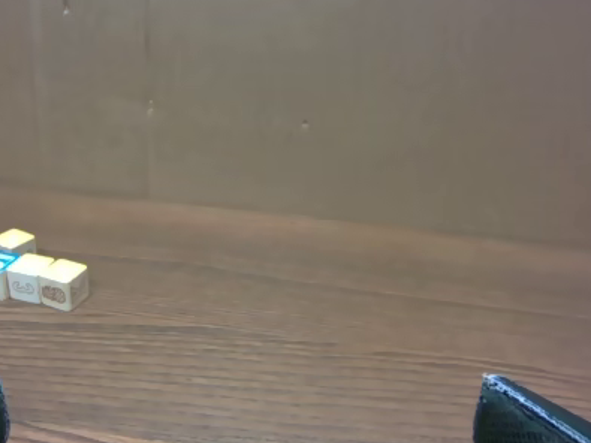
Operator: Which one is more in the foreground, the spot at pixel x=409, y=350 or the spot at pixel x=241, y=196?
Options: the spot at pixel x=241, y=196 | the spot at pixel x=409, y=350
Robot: the spot at pixel x=409, y=350
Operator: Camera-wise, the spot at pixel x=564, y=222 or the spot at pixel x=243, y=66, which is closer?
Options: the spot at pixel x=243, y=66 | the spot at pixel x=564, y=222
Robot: the spot at pixel x=243, y=66
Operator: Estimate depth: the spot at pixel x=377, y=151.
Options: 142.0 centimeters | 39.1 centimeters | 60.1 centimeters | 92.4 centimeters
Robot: 60.1 centimeters
